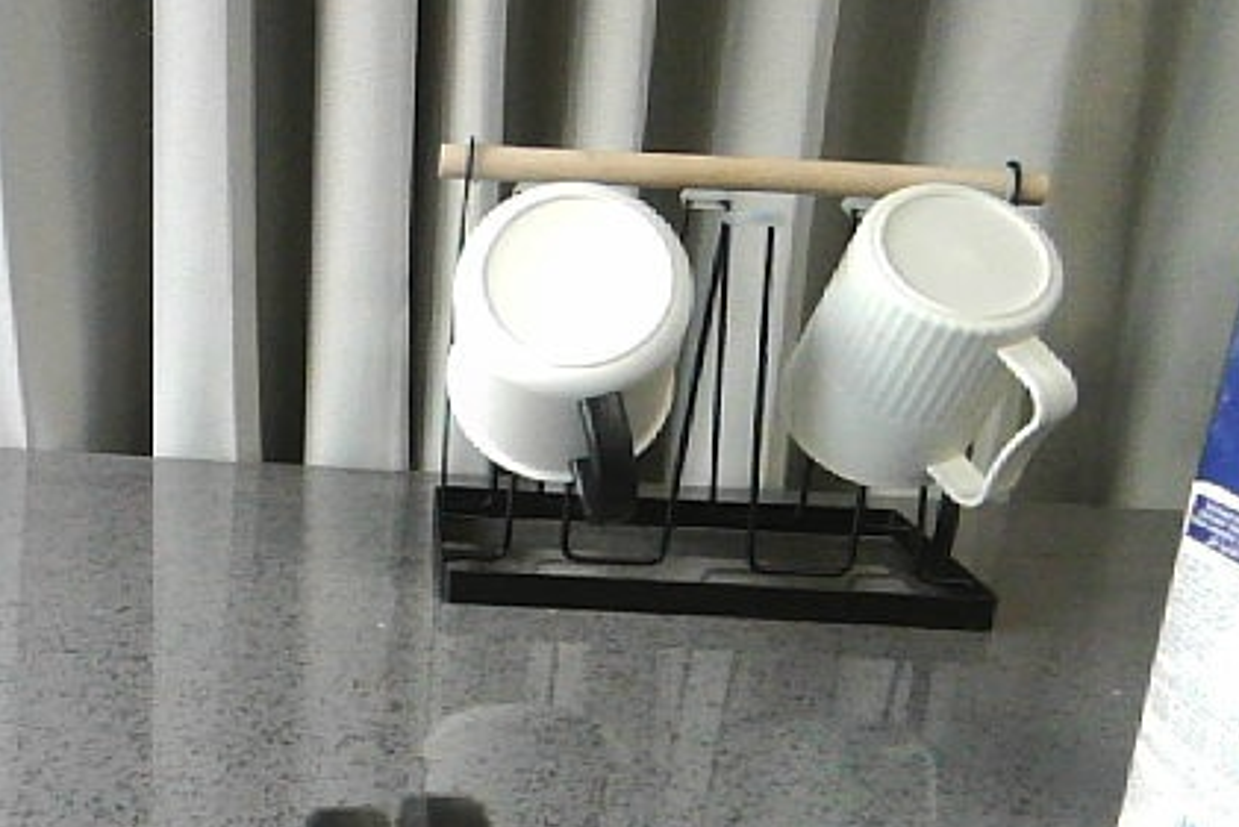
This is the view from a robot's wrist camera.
Carrying the carton @ <1237, 816> to the cup means a horizontal move to the left in the frame.
The vertical direction in the picture that takes the cup to the carton @ <1237, 816> is down.
